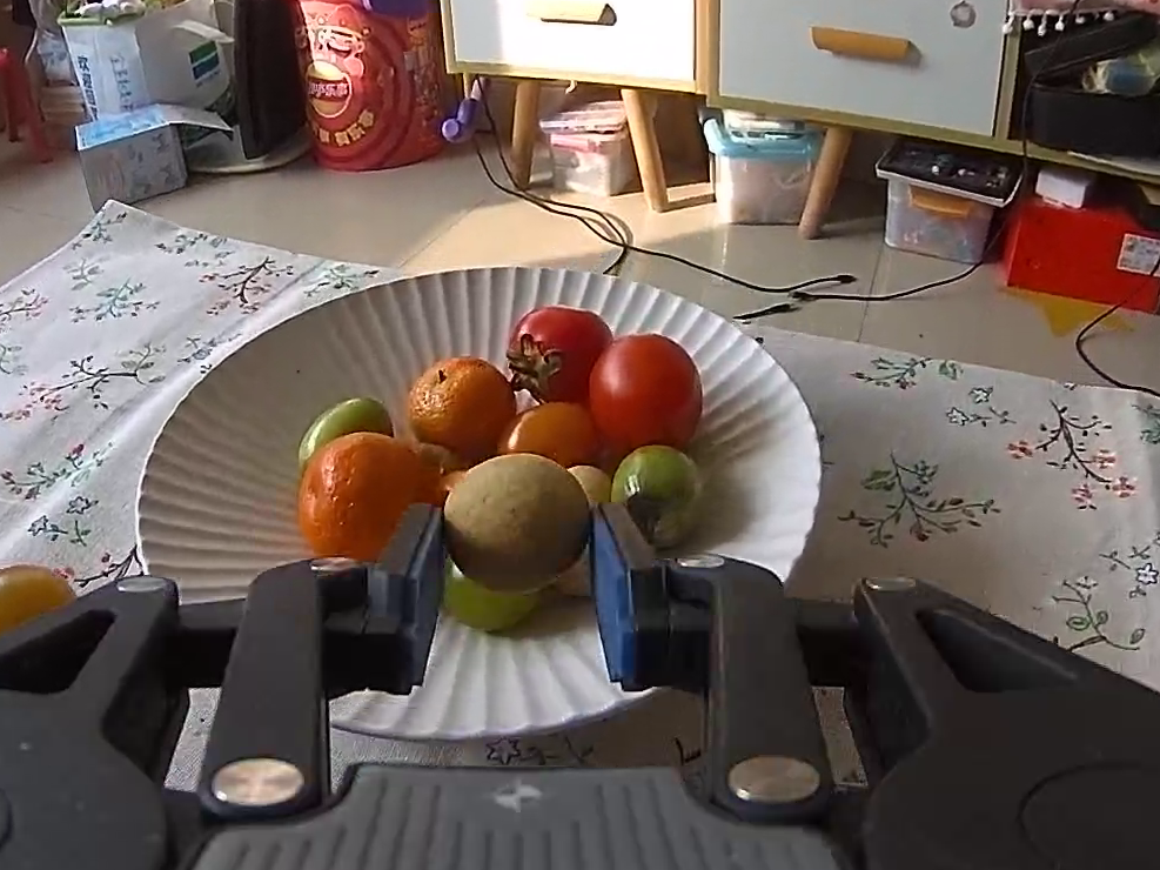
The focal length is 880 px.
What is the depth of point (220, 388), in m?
0.294
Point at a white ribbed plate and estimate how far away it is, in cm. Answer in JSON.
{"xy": [216, 513], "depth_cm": 25.4}
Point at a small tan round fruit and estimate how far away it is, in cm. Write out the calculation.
Position in the image: (517, 513)
Edge pixels: (517, 454), (517, 590)
Span in pixels = 590 - 454 = 136 px
Actual span ~ 2.2 cm
Depth = focal length * actual span / span in pixels = 880 * 2.2 / 136 = 14.2 cm
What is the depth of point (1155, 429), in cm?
27.4
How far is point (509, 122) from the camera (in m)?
1.307
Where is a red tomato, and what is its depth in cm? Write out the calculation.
Position in the image: (648, 392)
Edge pixels: (587, 398), (701, 386)
Span in pixels = sqrt((701 - 587)**2 + (398 - 386)**2) = 115 px
Actual span ~ 3.5 cm
Depth = focal length * actual span / span in pixels = 880 * 3.5 / 115 = 26.8 cm
